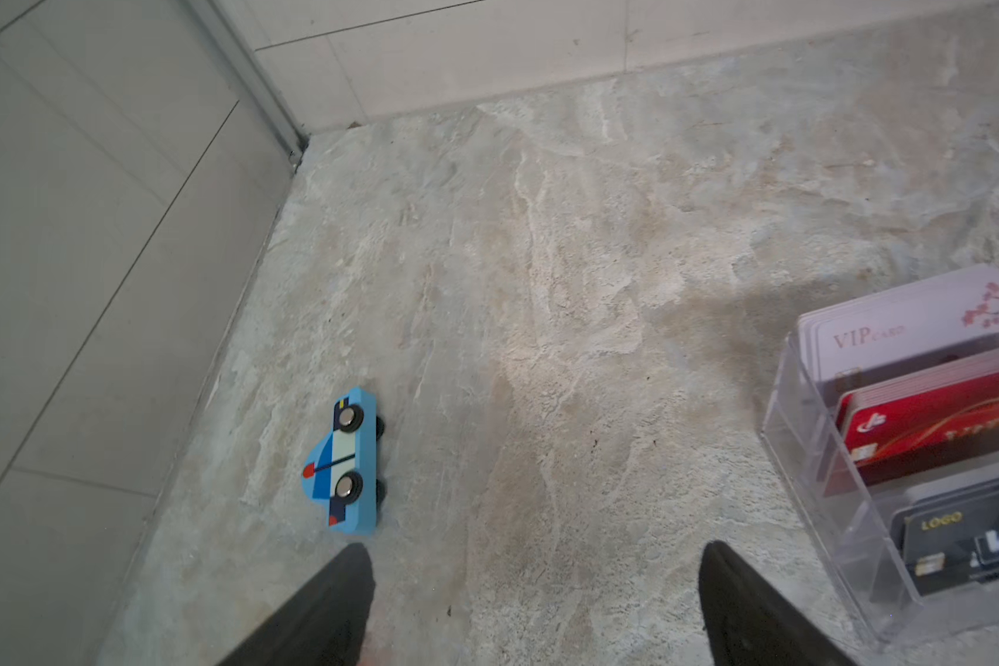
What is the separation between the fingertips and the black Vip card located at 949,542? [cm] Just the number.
17.7
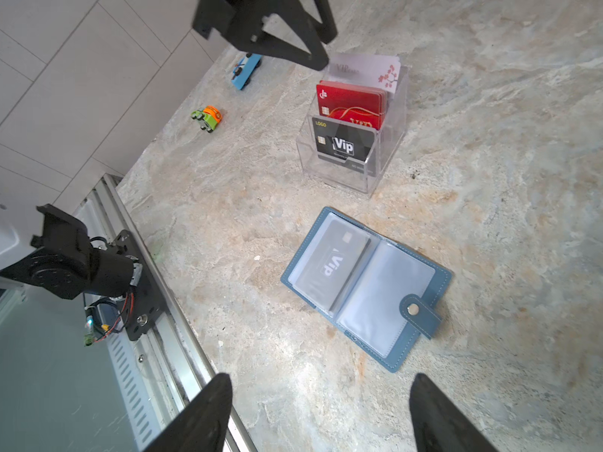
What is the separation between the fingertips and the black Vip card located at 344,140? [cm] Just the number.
26.1
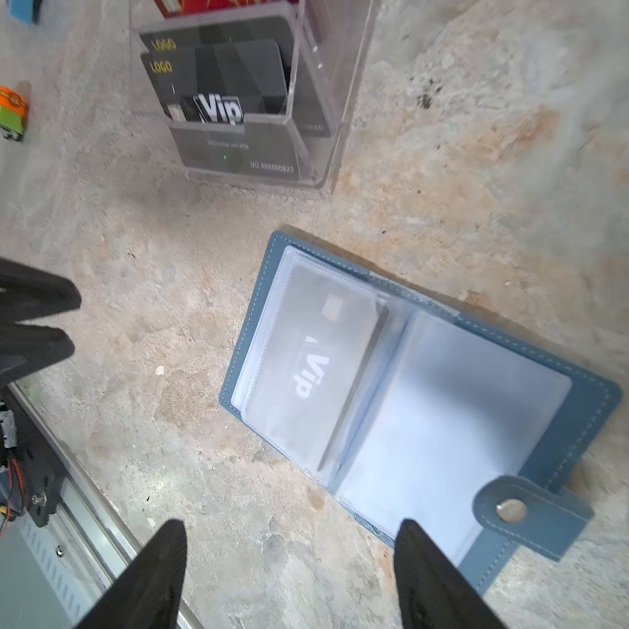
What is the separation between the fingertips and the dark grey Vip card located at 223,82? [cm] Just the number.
17.8
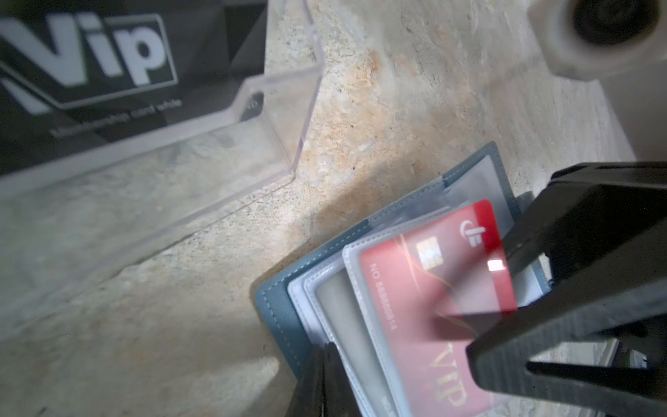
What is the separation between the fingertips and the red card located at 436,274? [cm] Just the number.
5.5
